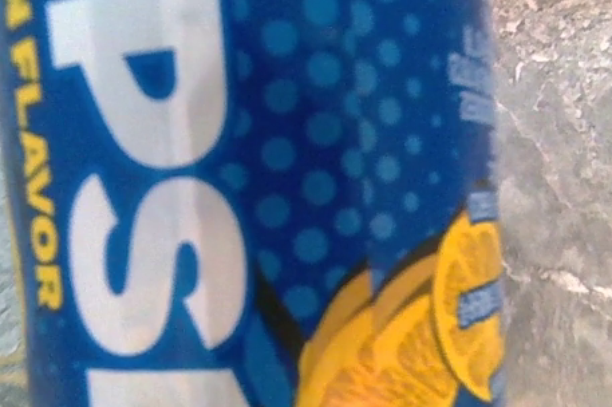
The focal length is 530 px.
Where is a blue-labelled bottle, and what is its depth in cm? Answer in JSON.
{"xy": [247, 117], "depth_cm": 4.7}
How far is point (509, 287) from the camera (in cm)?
10.5
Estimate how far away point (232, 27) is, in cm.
4.6
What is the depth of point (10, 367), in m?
0.10
